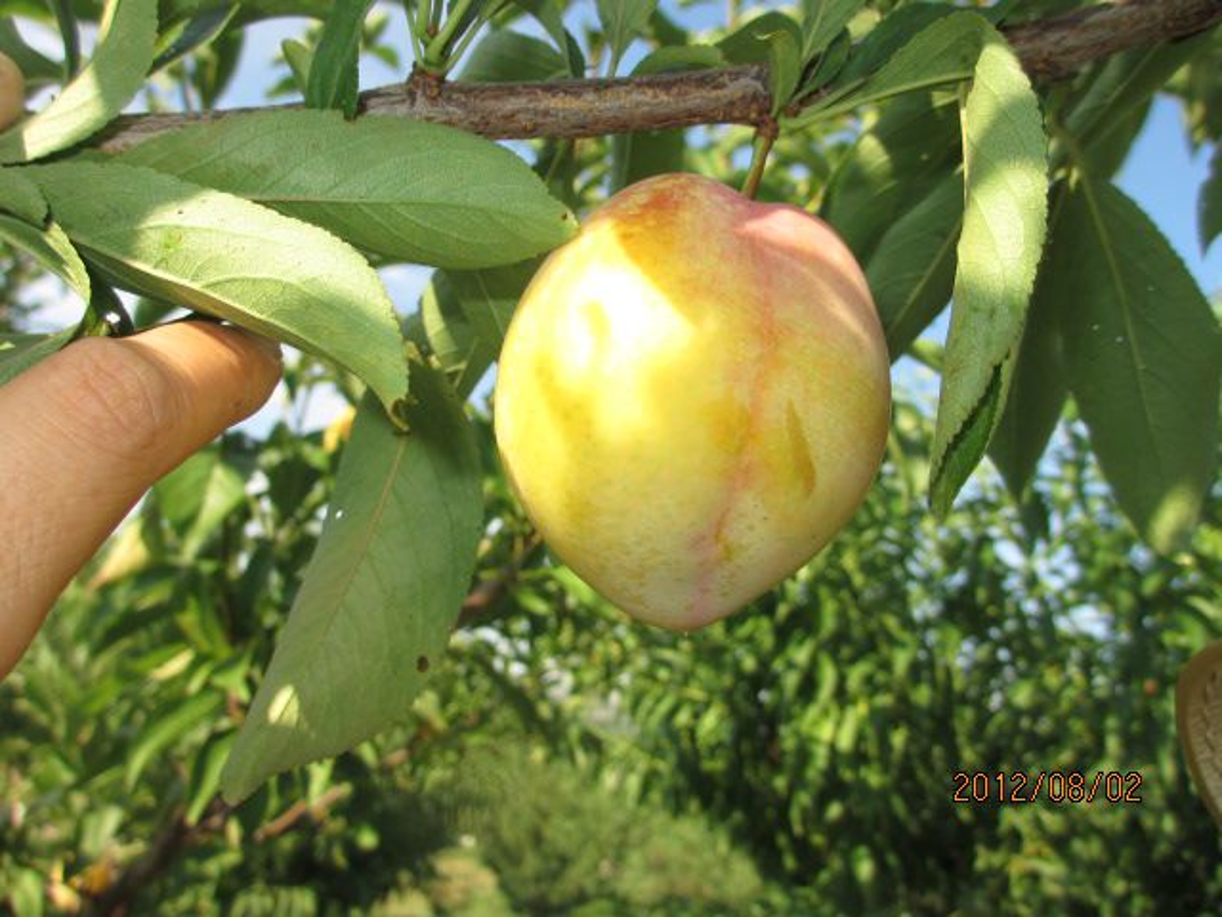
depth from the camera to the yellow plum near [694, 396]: 22.4 cm
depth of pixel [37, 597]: 21.3 cm
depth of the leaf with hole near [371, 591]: 26.1 cm
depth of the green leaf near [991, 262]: 21.5 cm
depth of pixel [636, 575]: 23.6 cm
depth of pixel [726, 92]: 26.3 cm
